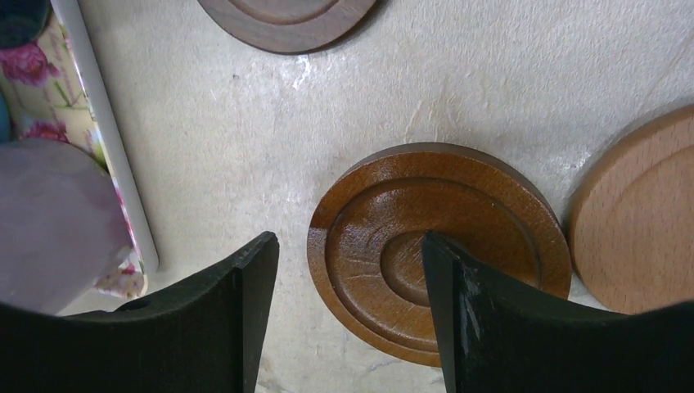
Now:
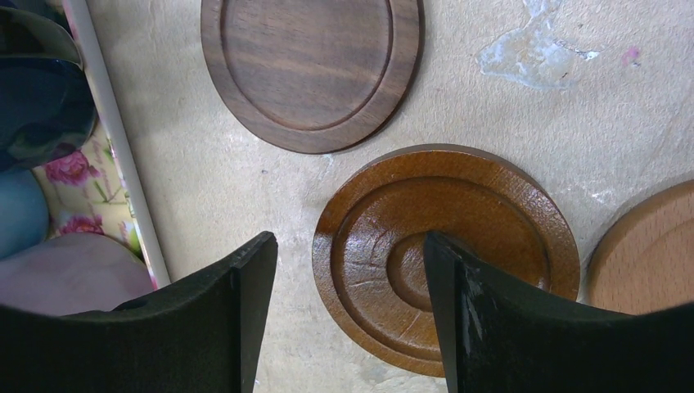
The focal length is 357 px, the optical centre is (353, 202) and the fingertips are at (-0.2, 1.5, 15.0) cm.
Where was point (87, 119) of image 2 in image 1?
[39, 5]
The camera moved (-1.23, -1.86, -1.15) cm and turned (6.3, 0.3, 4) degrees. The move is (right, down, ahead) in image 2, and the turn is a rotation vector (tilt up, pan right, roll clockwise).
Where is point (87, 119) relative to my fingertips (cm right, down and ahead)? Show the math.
Match in image 1: (39, 5)
Lens distortion: small
Corrected for the turn = (39, 5) rotated by (-6.3, -0.3, -4) degrees = (40, 74)
Disparity in x = 40 - 87 = -47 px
Pixels from centre = 40 - 353 = -313 px
Depth = (focal length * move right - pixels from centre * move ahead) / disparity = (357 * (-1.23) - (-313) * (-1.15)) / (-47) = (-439.11 - 359.95) / (-47) = -799.06 / (-47) = 17.0 cm
Right of the camera ~ -12.9 cm
Down from the camera ~ -4.0 cm
From the fingertips = (right, down, depth) - fingertips = (-12.9, -4.0, 17.0) - (-0.2, 1.5, 15.0) = (-12.7, -5.5, 2.0) cm
Between the fingers? no
